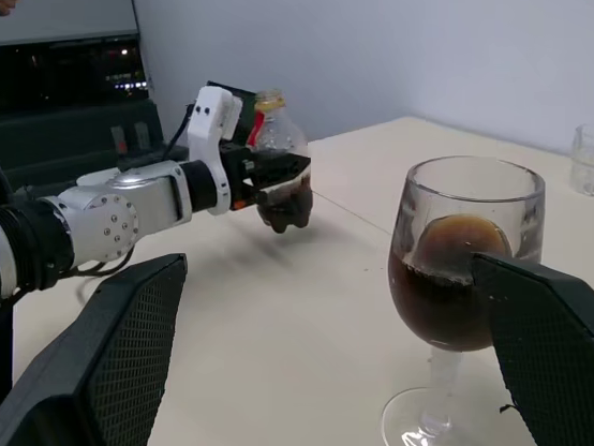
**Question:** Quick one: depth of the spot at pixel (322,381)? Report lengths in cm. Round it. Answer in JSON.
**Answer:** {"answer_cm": 31}

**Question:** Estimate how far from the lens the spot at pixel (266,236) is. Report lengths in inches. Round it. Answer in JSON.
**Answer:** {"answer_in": 20}

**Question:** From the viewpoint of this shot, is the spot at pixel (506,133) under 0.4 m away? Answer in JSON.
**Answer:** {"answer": false}

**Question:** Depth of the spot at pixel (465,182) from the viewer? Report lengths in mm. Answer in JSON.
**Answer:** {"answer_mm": 210}

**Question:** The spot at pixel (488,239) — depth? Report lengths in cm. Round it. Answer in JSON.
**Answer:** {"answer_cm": 18}

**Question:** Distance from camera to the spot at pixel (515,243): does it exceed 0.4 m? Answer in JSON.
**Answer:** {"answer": false}

